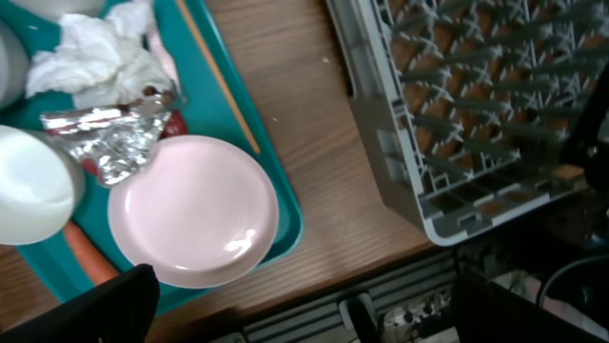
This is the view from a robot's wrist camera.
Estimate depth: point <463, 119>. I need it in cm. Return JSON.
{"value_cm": 38.3}

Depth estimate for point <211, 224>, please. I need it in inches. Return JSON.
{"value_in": 14.7}

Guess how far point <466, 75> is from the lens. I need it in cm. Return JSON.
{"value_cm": 36.0}

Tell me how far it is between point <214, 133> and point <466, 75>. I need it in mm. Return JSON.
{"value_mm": 300}

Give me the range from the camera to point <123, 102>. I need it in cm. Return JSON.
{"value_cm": 31.2}

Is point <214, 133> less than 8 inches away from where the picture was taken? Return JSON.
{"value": false}

